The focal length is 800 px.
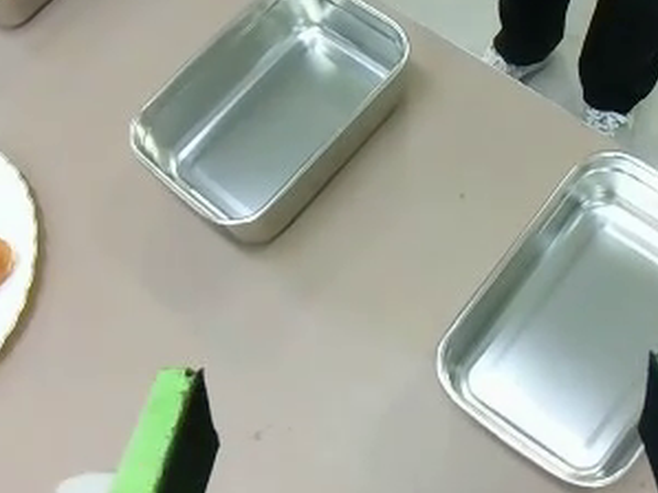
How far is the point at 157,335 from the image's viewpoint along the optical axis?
20.92 inches

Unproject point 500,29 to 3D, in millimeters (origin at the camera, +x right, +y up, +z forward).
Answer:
(337, 425, 1496)

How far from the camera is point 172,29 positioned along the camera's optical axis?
63.0 centimetres

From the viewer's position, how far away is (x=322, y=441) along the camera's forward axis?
1.589ft

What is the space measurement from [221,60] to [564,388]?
33.0 centimetres

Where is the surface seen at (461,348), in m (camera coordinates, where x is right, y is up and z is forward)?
(0.078, -0.062, 0.470)

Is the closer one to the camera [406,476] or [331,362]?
[406,476]

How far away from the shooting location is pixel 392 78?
51.6 centimetres

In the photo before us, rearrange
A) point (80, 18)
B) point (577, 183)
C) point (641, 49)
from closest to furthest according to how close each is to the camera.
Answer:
point (577, 183) → point (80, 18) → point (641, 49)

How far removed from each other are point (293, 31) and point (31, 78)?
23.5cm

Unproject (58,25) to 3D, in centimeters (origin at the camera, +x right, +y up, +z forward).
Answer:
(-24.3, 19.1, 65.9)

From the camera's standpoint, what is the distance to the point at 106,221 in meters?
0.57

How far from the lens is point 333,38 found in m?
0.59

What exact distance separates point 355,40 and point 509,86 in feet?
0.39

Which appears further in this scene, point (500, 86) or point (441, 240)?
point (500, 86)

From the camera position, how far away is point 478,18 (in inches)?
65.81

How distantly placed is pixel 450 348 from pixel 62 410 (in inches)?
10.58

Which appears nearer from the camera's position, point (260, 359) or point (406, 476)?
point (406, 476)

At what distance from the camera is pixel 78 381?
528 mm

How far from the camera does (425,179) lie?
1.763 ft

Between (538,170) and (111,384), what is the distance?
0.33 m

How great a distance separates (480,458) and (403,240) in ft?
0.50

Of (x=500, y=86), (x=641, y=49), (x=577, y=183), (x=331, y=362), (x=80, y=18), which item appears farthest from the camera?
(x=641, y=49)
